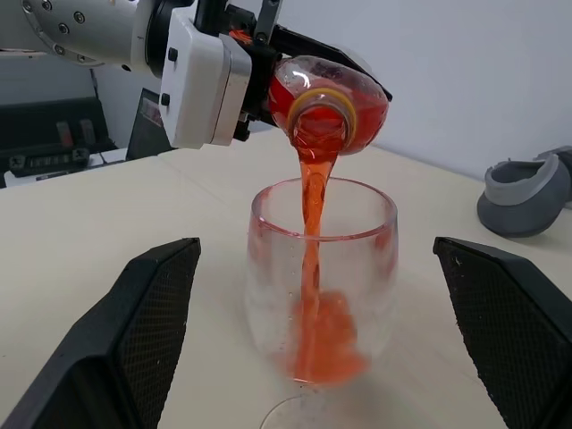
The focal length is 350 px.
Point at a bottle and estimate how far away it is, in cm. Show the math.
Pixel: (331, 107)
Edges: (268, 94), (378, 130)
Size in the image = √((378 - 268)² + (130 - 94)²) = 116 px
Physical size ≈ 5.7 cm
Distance from the camera = focal length × physical size / size in the image = 350 × 5.7 / 116 = 17.2 cm
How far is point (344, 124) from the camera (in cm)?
16.1
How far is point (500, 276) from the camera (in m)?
0.07
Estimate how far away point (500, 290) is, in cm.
7.3
